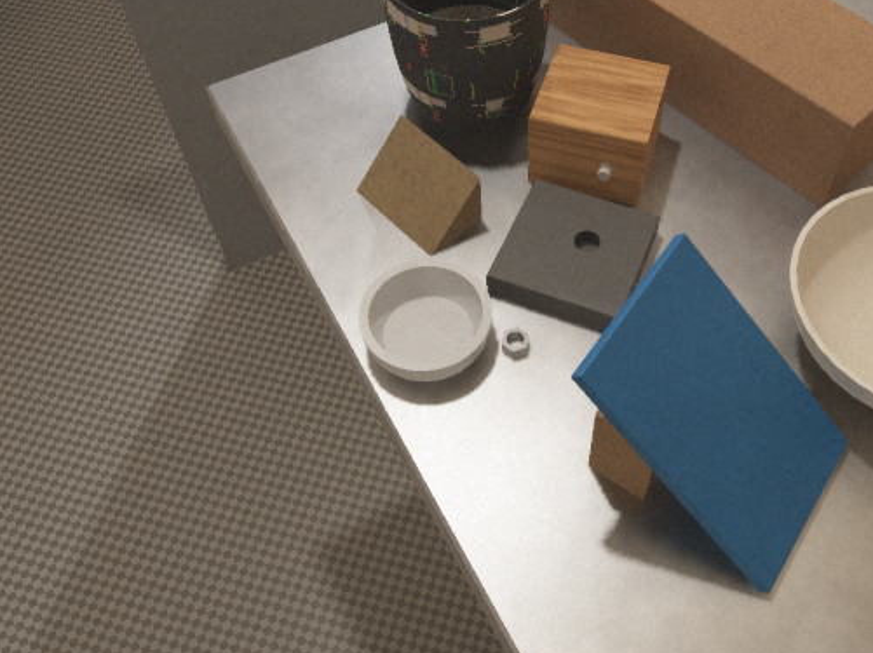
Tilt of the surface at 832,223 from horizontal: 73°
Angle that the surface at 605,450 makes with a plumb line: 0°
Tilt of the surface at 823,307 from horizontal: 38°
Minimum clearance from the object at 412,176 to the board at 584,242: 2.1 centimeters
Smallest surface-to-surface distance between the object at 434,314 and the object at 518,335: 0.7 centimeters
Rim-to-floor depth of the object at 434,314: 2.0 centimeters
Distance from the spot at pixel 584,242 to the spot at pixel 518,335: 6.8 centimeters
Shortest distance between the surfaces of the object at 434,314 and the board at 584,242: 0.7 centimeters
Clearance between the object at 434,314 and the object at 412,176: 2.1 centimeters
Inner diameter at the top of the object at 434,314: 5.6 centimeters
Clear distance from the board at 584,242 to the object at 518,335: 1.8 centimeters
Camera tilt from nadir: 32°
